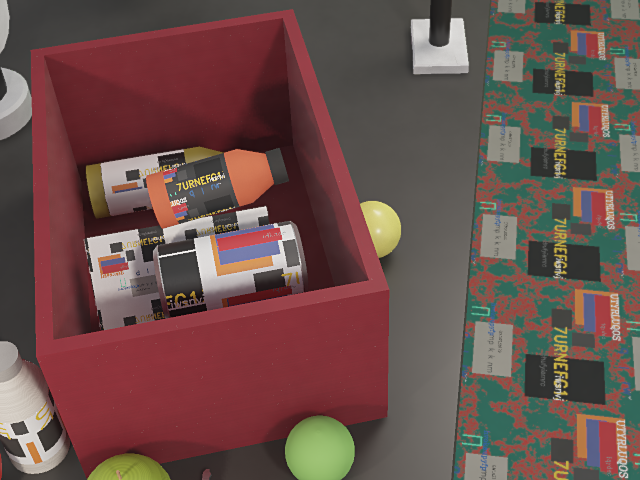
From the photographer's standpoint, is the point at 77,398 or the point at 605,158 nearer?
the point at 77,398

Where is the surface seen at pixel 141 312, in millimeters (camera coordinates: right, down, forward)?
(-156, 63, 869)

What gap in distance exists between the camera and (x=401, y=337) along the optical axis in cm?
92.3

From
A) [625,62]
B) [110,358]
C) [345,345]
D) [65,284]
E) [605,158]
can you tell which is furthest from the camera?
[625,62]

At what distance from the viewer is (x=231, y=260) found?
81.3 centimetres

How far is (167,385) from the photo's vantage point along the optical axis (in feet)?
2.517

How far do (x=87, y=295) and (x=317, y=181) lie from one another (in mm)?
247

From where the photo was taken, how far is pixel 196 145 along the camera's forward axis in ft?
3.547

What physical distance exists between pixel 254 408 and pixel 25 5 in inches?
30.15

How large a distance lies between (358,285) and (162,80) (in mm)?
381

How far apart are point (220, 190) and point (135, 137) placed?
10.00 inches

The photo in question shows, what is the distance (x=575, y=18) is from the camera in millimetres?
2674

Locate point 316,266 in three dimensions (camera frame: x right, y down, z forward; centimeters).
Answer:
(-0.3, 2.6, 98.4)

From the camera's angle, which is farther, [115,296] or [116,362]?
[115,296]

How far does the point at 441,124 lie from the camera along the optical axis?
1.128 meters

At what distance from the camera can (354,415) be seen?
85.2 centimetres

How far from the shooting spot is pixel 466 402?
1.852 metres
